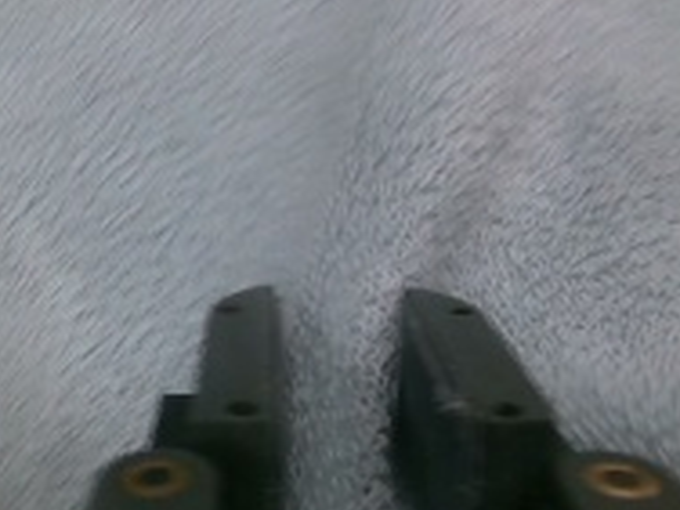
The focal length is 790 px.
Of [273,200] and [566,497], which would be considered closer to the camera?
[566,497]

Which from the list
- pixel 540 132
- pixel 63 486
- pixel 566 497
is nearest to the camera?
pixel 566 497

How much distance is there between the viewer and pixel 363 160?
12.5cm

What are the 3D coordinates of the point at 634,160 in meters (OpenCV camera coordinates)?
(0.048, -0.015, 0.134)

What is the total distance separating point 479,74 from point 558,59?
0.02 m

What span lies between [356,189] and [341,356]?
28mm

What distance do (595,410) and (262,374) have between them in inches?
1.84

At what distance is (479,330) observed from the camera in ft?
0.30

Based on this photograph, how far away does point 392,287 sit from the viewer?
11.0 cm

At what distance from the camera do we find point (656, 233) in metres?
0.12

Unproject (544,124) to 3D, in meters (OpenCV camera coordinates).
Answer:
(0.033, -0.021, 0.133)

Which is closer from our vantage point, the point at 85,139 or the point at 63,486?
the point at 63,486

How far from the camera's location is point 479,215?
0.12 metres

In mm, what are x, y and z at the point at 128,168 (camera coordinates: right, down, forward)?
(-38, -15, 138)

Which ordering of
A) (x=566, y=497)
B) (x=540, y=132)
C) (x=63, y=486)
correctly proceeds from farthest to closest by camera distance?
(x=540, y=132) > (x=63, y=486) > (x=566, y=497)

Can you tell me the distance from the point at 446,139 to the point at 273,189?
29 mm

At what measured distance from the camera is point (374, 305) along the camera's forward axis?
10.9 cm

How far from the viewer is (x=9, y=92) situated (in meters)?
0.15

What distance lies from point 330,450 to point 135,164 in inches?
2.61

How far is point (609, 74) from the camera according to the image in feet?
0.47

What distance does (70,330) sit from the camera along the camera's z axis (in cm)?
11.5
